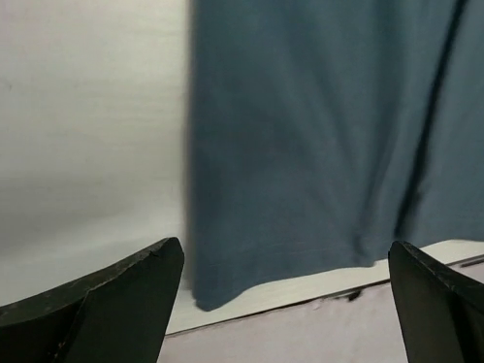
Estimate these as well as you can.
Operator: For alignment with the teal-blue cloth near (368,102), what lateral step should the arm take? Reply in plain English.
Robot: The lateral move that lines the hand up with the teal-blue cloth is 42 millimeters to the right.
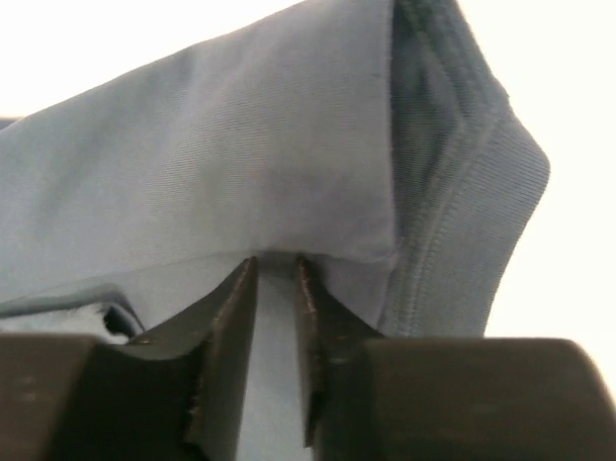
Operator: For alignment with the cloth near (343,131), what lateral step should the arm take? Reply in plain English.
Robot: The lateral move that lines the hand up with the cloth near (343,131) is 23 millimeters to the right.
